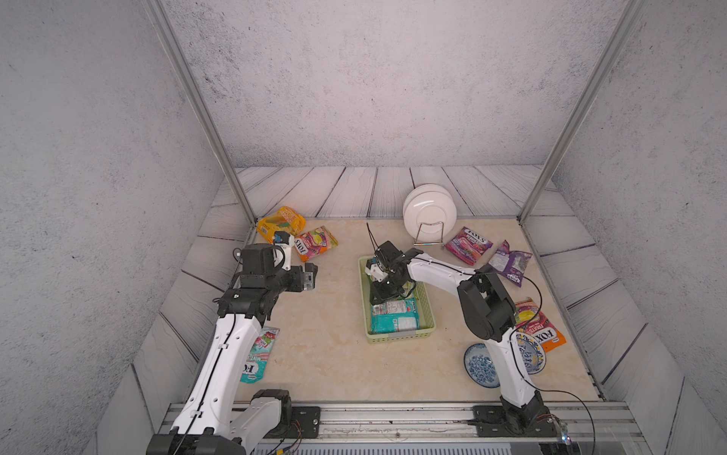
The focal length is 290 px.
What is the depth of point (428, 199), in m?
1.05
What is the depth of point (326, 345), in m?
0.88
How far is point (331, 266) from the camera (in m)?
1.09
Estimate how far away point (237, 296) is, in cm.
52.4
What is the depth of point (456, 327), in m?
0.92
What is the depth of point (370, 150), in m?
1.03
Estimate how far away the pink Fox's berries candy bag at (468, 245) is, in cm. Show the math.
Opposite edges: (456, 234), (481, 256)
Actual span ~ 12.6 cm
Apparent span = sqrt((481 - 456)**2 + (256 - 234)**2) = 33 px
Depth = focal length * actual span / apparent span = 290 * 12.6 / 33 = 110.7 cm
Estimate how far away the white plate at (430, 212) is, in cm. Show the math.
Opposite edges: (403, 212), (456, 212)
Actual span ~ 19.9 cm
Apparent span = 456 - 403 = 53 px
Depth = focal length * actual span / apparent span = 290 * 19.9 / 53 = 108.9 cm
